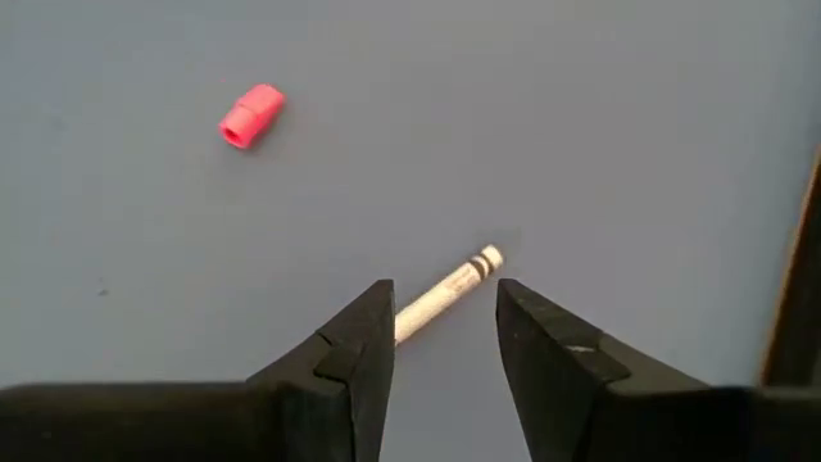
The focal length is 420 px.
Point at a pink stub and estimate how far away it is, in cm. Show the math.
Pixel: (254, 109)
Edges: (227, 141), (274, 88)
Apparent size = √((274 - 227)² + (141 - 88)²) = 71 px
Physical size ≈ 2.6 cm
Distance = focal length · physical size / apparent size = 420 · 2.6 / 71 = 15.4 cm
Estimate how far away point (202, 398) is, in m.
0.035
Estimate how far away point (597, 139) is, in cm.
17.6
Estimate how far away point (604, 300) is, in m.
0.169
